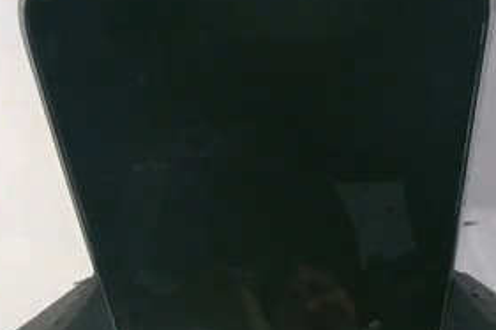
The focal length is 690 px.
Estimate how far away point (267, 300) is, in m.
0.136
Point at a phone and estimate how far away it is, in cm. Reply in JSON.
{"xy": [258, 200], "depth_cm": 12.1}
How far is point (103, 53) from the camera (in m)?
0.106
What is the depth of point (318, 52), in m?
0.105
